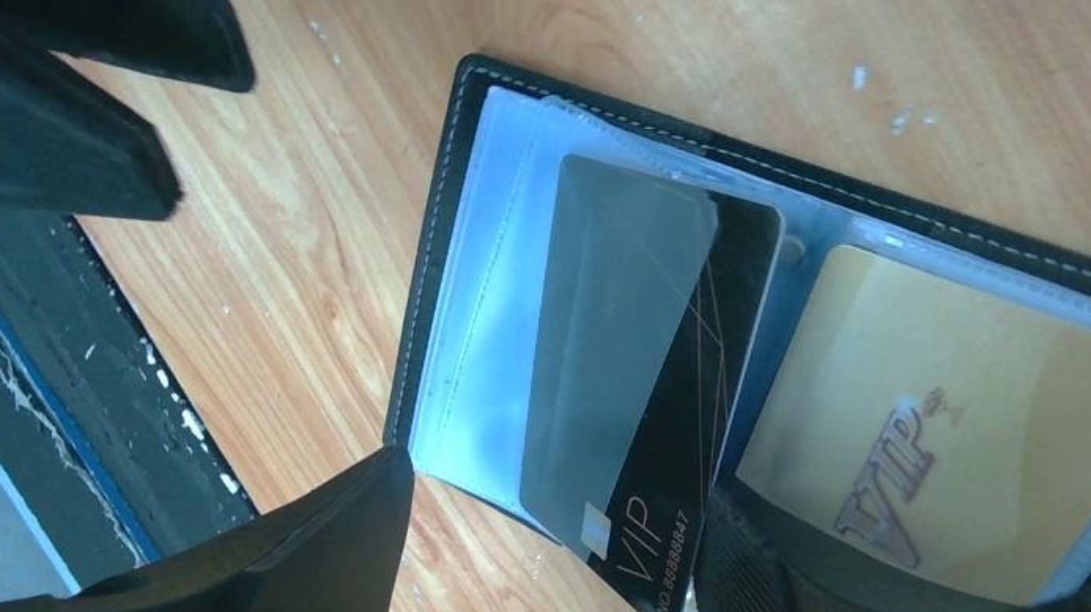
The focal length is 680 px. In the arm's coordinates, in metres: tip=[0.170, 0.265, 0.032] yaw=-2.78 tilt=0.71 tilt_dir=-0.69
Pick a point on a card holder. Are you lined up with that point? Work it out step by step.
Card holder: at (525, 121)
Going straight down, the gripper lands at: (548, 456)
Offset right in the image ≈ -0.008 m
Offset up in the image ≈ 0.072 m
Image right, in the arm's axes = (cos(yaw), sin(yaw)) = (cos(-2.78), sin(-2.78)) = (-0.935, -0.354)
Image up, in the arm's axes = (-sin(yaw), cos(yaw)) = (0.354, -0.935)
Move = offset right × image right + offset up × image up = -0.008 × (-0.935, -0.354) + 0.072 × (0.354, -0.935) = (0.033, -0.064) m
Goal = tip + move = (0.170, 0.265) + (0.033, -0.064) = (0.203, 0.201) m
Distance to move = √(0.033² + (-0.064)²) = 0.072 m
Lined up (within 0.02 m)? 0.072 ≥ 0.02, so no
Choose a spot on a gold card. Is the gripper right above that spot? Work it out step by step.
Gold card: at (959, 417)
Going straight down, the gripper lands at: (548, 456)
Offset right in the image ≈ 0.079 m
Offset up in the image ≈ 0.019 m
Image right, in the arm's axes = (cos(yaw), sin(yaw)) = (cos(-2.78), sin(-2.78)) = (-0.935, -0.354)
Image up, in the arm's axes = (-sin(yaw), cos(yaw)) = (0.354, -0.935)
Move = offset right × image right + offset up × image up = 0.079 × (-0.935, -0.354) + 0.019 × (0.354, -0.935) = (-0.067, -0.046) m
Goal = tip + move = (0.170, 0.265) + (-0.067, -0.046) = (0.103, 0.219) m
Distance to move = √((-0.067)² + (-0.046)²) = 0.081 m
Lined up (within 0.02 m)? 0.081 ≥ 0.02, so no
